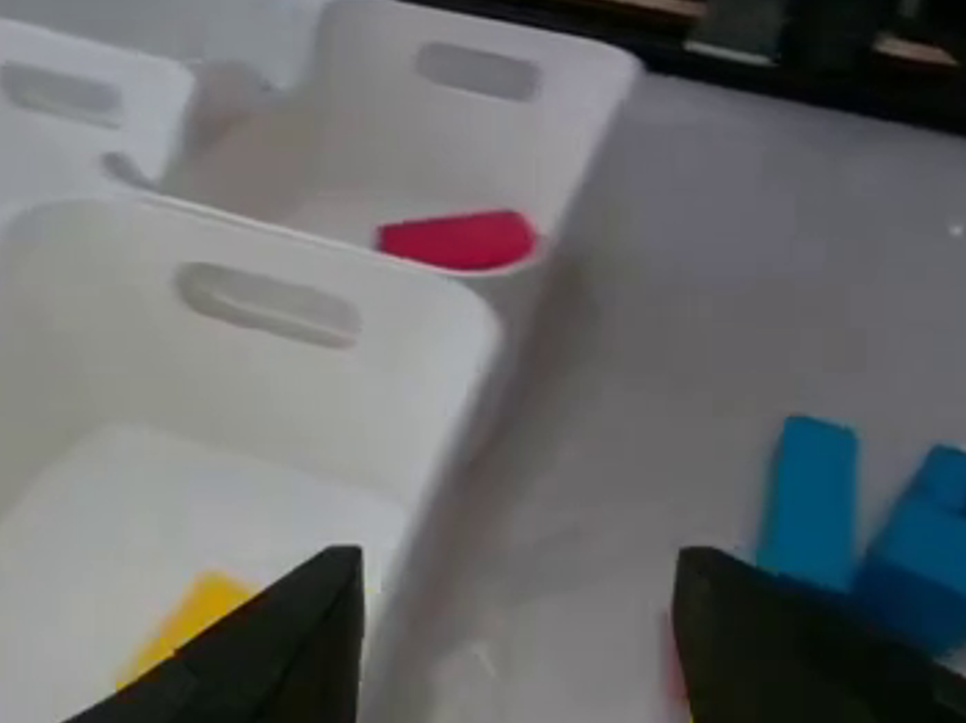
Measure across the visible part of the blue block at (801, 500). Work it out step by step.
True size ≈ 2.5 cm
Endpoints: (769, 495), (853, 509)
Size in pixels = sqrt((853 - 769)^2 + (509 - 495)^2) = 85 px
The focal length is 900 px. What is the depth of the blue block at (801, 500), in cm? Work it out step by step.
Distance from the camera = focal length * true size / size in pixels = 900 * 2.5 / 85 = 26.5 cm
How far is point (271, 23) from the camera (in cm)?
50.2
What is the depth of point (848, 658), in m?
0.073
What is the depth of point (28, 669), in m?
0.228
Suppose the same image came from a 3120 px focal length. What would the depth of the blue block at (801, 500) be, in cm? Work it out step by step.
Distance from the camera = focal length * true size / size in pixels = 3120 * 2.5 / 85 = 91.8 cm
